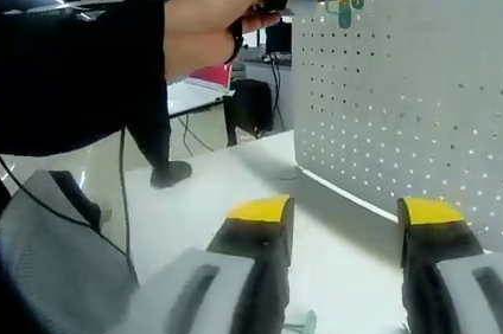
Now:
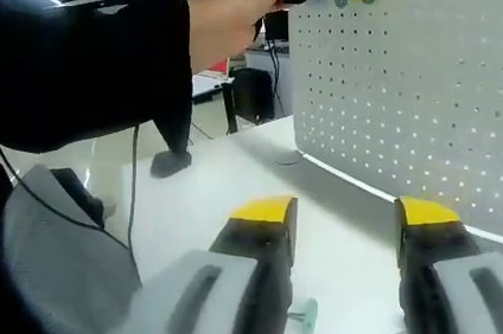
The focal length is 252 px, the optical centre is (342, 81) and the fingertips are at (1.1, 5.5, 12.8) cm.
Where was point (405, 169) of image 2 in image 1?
[403, 188]
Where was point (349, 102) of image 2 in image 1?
[349, 120]
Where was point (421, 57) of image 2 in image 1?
[421, 78]
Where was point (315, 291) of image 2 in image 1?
[313, 305]
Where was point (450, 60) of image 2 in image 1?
[448, 82]
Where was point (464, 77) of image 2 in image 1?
[463, 100]
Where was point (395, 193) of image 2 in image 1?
[396, 201]
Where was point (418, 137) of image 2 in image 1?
[416, 158]
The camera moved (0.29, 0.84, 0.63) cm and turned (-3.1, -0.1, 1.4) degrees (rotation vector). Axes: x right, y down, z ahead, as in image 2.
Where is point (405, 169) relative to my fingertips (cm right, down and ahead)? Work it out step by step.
Same point in image 1: (403, 188)
Lens distortion: too large to triangulate
Estimated depth ≈ 33.6 cm
Right of the camera ≈ 9.0 cm
Down from the camera ≈ 12.7 cm
From the fingertips = (right, down, depth) − fingertips = (9.0, 12.7, 33.6) − (1.1, 5.5, 12.8) = (7.9, 7.2, 20.8) cm
Between the fingers? no
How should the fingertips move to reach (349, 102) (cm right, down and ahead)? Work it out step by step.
Same point in image 1: (349, 120)
Lens distortion: small
Corrected for the turn = (349, 120) rotated by (3.1, 0.1, -1.4) degrees = (350, 106)
Shift in y = 106 − 102 = 4 px, too small to triangulate
Estimated depth ≈ 38.9 cm
Right of the camera = (x − centre x) × depth ÷ focal length = (349 − 342) × 38.9 ÷ 252 = 1.1 cm
Down from the camera = (y − centre y) × depth ÷ focal length = (102 − 81) × 38.9 ÷ 252 = 3.2 cm
From the fingertips = (right, down, depth) − fingertips = (1.1, 3.2, 38.9) − (1.1, 5.5, 12.8) = (0.0, -2.3, 26.1) cm
Between the fingers? no
